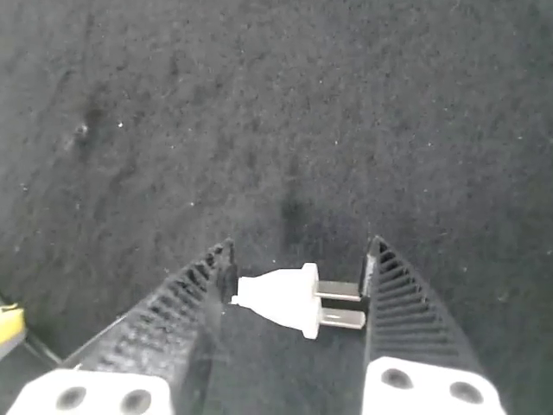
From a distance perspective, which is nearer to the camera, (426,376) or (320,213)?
(426,376)

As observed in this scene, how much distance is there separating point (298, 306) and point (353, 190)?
4.5 cm

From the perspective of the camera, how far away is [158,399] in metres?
0.072

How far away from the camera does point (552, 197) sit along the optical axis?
0.415ft

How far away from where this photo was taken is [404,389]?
0.074m

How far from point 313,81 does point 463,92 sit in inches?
2.05

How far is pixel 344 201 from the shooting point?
0.139 metres

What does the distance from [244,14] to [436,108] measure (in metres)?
0.081

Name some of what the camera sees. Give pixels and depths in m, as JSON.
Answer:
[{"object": "white plug", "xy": [285, 298], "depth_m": 0.125}]

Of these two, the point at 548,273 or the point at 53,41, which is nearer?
the point at 548,273

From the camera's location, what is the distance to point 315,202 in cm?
14.1

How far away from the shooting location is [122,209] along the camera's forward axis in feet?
0.506

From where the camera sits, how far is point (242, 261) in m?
0.143

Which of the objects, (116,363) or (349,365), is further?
(349,365)

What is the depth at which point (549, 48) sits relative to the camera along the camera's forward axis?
0.132m

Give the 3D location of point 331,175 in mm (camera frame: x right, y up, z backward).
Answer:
(21, 10, -141)

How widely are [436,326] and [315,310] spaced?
1.64 inches

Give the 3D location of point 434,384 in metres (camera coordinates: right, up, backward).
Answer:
(0.031, -0.035, -0.075)
